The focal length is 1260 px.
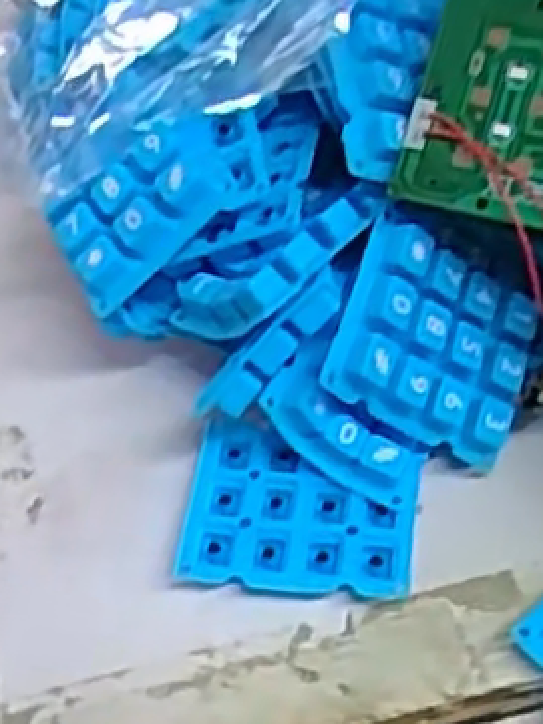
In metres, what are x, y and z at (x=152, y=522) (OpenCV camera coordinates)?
(-0.032, 0.043, 0.337)

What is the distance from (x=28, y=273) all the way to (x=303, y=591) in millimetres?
147

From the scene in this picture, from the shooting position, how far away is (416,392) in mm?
316

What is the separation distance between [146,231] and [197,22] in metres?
0.060

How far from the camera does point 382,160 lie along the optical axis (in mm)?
313

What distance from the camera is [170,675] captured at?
0.310 meters

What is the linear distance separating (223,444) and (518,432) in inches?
3.22

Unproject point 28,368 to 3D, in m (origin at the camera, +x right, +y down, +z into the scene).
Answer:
(-0.072, 0.002, 0.379)

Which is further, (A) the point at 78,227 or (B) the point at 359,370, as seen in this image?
(A) the point at 78,227

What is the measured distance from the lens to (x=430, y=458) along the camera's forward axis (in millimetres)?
339

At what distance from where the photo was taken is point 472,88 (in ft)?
1.009

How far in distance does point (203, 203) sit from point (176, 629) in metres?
0.108

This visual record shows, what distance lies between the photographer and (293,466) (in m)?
0.337

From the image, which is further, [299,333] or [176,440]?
[176,440]

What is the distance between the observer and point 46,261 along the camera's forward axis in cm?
40.6

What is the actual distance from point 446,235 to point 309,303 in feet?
0.151

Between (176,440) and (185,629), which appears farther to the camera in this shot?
(176,440)

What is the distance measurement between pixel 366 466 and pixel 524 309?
0.198 ft

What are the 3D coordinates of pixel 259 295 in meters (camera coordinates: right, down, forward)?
(-0.003, -0.016, 0.310)

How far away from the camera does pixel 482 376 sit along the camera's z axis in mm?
329

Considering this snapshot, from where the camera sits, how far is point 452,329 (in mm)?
324
